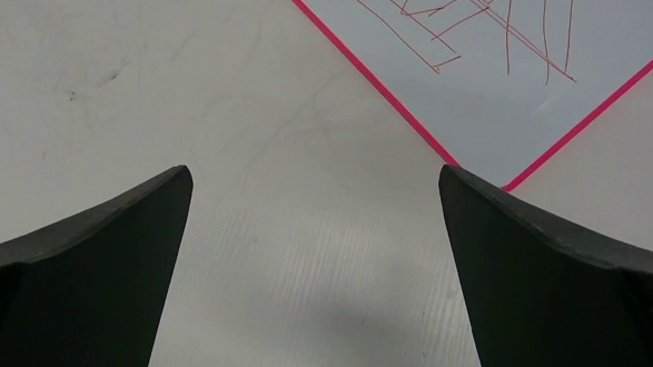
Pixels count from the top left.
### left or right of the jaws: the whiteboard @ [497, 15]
right

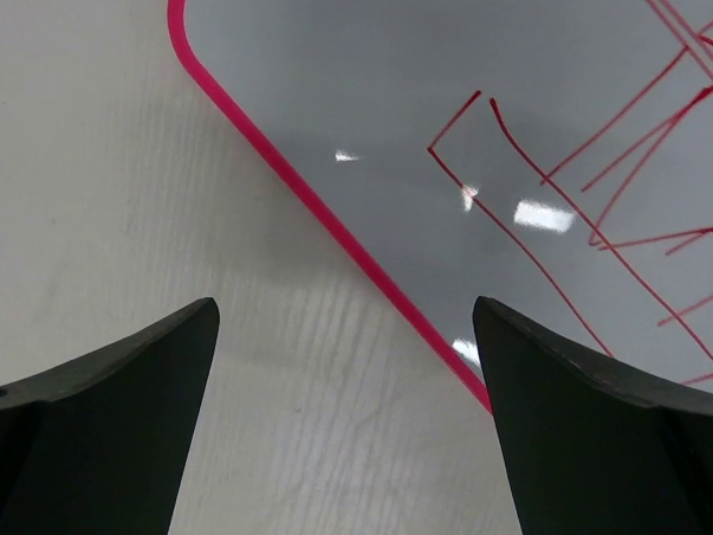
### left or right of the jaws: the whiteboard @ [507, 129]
right

